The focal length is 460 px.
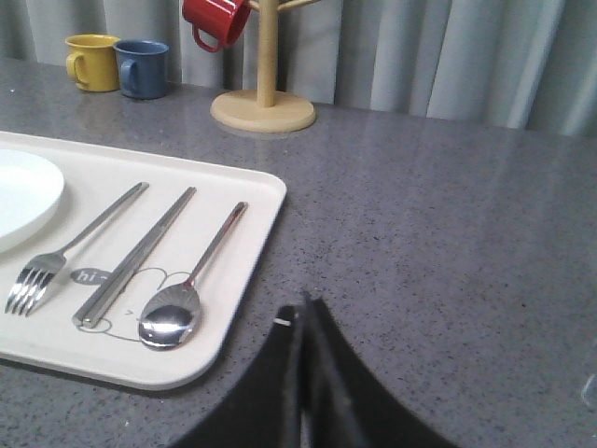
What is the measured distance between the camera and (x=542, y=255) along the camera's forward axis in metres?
0.407

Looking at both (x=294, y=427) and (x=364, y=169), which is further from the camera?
(x=364, y=169)

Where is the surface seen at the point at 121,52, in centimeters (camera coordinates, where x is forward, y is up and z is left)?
(62.6, 21.7, 23.5)

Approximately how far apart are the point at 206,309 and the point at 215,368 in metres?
0.050

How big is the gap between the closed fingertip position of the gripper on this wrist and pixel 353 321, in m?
0.211

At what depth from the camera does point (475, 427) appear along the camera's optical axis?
258 millimetres

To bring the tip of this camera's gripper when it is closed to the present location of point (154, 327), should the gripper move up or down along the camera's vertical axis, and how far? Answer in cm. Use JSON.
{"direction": "down", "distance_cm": 4.1}

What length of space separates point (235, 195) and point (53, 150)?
20.9 centimetres

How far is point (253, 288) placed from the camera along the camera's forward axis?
0.341m

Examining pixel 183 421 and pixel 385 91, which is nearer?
pixel 183 421

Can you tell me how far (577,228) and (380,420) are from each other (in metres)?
0.468

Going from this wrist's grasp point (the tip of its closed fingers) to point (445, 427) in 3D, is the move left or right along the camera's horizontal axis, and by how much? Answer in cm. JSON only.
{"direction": "right", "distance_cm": 8.0}

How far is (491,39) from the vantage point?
63.9 cm

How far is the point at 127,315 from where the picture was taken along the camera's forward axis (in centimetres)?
30.9

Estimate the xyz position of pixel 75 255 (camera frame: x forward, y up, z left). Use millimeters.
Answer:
(355, -32, 169)

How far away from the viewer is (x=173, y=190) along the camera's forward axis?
44.6 centimetres

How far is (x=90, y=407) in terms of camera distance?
0.819 feet

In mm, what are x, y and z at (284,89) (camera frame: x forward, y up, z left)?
(730, 197, 18)

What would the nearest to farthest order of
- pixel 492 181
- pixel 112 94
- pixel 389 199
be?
pixel 389 199, pixel 492 181, pixel 112 94

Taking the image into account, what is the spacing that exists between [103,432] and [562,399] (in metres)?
0.264

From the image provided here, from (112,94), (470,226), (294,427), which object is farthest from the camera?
(112,94)

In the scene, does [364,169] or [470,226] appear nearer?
[470,226]

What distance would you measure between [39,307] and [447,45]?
0.595 metres

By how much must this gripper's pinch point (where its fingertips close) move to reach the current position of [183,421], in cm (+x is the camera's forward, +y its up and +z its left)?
(13.1, -7.9, 6.3)

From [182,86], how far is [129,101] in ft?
0.342

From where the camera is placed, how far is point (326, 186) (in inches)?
19.17

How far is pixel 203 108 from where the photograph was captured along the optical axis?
651mm
